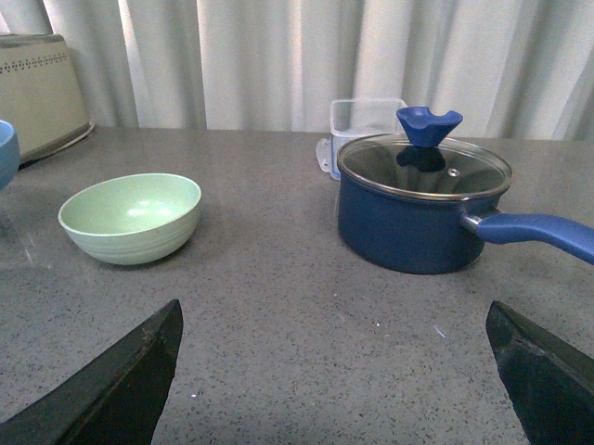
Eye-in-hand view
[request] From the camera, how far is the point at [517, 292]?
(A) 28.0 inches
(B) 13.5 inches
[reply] (B)
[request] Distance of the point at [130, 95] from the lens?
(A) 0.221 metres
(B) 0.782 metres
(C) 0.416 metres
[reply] (B)
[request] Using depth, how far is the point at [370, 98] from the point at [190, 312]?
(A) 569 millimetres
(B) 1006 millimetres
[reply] (A)
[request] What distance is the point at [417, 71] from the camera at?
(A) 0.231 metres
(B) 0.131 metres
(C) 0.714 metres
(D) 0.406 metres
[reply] (C)
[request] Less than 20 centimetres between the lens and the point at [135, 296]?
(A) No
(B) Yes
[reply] (A)
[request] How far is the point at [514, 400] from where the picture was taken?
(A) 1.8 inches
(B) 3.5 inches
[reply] (B)
